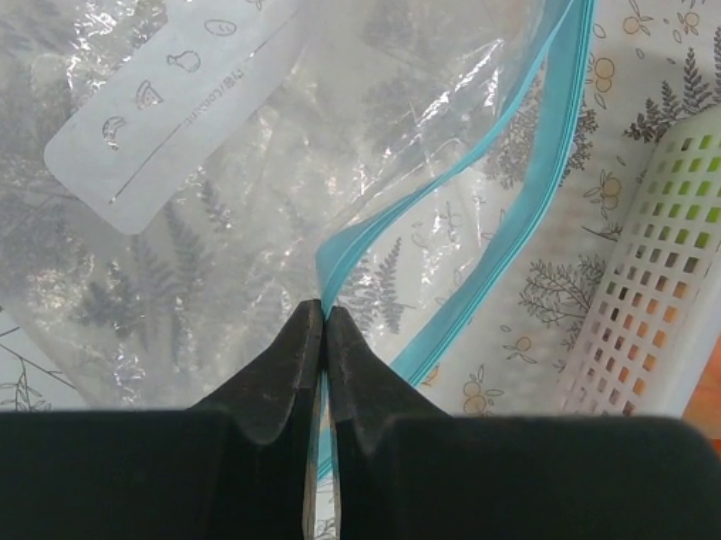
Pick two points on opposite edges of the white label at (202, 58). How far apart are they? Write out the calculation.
Real size ≈ 5.1 cm
Endpoints: (167, 24), (255, 108)
Size in pixels = √((255 - 167)² + (108 - 24)²) = 122 px
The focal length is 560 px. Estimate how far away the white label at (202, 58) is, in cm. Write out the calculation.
Distance = focal length × real size / size in pixels = 560 × 5.1 / 122 = 23.4 cm
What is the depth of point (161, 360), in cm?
26.5
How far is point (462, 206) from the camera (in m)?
0.275
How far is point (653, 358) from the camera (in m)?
0.212
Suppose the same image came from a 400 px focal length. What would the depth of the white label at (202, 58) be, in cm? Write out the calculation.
Distance = focal length × real size / size in pixels = 400 × 5.1 / 122 = 16.7 cm
